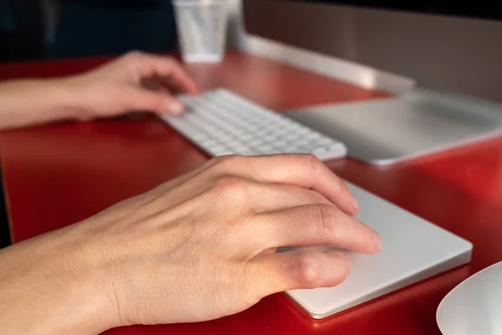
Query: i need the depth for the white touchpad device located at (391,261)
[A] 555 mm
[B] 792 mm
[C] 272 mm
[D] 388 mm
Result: [A]
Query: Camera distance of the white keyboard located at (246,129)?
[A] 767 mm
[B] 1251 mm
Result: [A]
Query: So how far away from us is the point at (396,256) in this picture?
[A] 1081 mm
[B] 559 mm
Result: [B]
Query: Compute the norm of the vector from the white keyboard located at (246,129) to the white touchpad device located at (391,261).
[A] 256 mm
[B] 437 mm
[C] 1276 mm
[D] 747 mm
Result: [A]
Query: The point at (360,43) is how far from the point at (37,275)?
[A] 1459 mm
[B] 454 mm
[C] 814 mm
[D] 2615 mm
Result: [B]
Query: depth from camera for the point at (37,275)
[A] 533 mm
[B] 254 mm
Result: [A]
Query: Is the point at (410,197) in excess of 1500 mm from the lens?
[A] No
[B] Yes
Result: [A]
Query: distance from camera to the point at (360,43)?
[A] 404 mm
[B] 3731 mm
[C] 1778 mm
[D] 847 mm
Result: [D]
